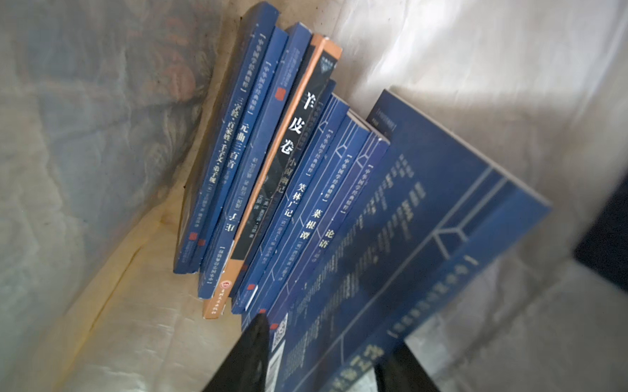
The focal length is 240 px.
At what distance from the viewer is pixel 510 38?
0.08 m

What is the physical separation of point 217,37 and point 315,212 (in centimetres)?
20.8

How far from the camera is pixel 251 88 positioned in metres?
0.14

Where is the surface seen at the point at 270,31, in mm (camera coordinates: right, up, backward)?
(-23, 81, -125)

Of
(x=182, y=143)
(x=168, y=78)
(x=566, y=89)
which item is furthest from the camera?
(x=182, y=143)

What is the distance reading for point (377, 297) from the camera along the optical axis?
7.6 cm

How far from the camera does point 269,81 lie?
0.427 ft

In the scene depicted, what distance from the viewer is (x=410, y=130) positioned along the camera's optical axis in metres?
0.10

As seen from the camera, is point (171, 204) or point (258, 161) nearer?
point (258, 161)

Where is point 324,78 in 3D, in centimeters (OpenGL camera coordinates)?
(0.6, 5.6, -12.0)

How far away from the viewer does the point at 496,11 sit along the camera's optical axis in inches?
3.51

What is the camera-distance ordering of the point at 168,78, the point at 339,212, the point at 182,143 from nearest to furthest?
the point at 339,212, the point at 168,78, the point at 182,143

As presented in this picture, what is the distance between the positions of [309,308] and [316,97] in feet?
0.33

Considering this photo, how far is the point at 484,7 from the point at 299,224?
0.13 metres

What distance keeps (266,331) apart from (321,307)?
0.080 feet

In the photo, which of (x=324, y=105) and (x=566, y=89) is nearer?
(x=566, y=89)

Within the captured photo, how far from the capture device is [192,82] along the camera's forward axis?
0.22 meters

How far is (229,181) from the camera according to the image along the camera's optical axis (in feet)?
0.49

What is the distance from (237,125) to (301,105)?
0.04m

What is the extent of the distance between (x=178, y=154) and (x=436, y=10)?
231 millimetres

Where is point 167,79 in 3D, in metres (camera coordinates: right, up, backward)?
(-0.117, 0.087, -0.193)

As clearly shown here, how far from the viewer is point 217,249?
0.15 metres

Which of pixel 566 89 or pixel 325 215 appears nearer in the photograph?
pixel 566 89
